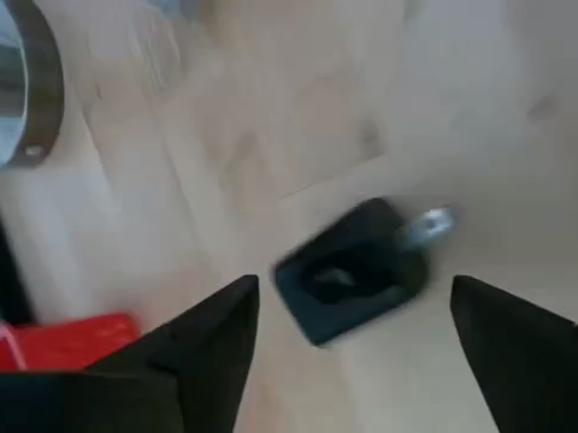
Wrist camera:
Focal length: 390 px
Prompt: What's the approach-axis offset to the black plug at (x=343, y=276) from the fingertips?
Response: The forward offset of the black plug at (x=343, y=276) from the gripper's fingertips along the gripper's axis is 0.006 m.

